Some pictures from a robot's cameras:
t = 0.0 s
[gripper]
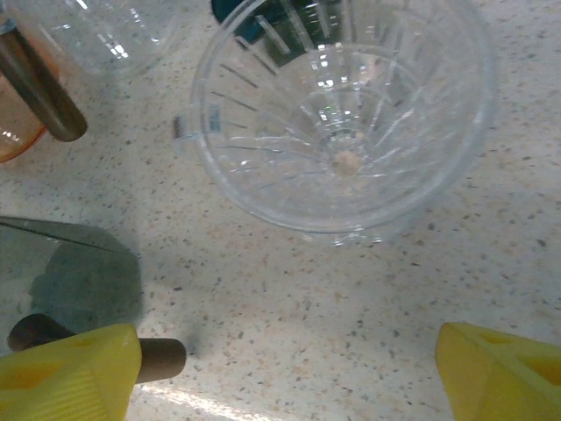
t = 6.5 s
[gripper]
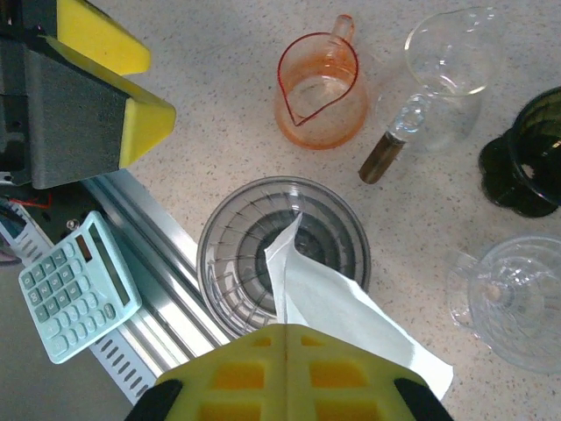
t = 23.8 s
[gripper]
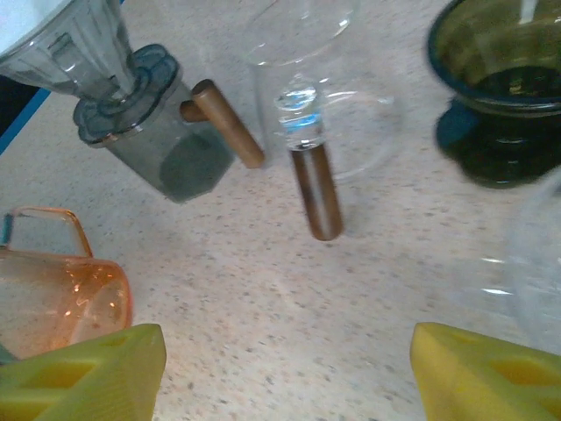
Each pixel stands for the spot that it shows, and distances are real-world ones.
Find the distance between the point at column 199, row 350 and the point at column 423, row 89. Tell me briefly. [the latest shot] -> About 27.0 cm.
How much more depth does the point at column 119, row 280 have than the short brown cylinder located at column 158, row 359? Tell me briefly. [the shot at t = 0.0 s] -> Around 5.6 cm deeper.
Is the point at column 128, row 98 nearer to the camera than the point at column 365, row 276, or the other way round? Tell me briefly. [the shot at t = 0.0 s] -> Pretty sure it's the point at column 365, row 276.
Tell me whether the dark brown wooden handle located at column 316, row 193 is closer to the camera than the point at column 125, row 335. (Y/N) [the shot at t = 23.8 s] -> N
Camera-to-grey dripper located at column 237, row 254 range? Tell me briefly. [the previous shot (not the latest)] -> That's 22.6 cm.
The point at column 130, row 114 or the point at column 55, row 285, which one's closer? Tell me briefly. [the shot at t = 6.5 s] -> It's the point at column 130, row 114.
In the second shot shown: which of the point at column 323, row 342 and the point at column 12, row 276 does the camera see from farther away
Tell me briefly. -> I think the point at column 12, row 276.
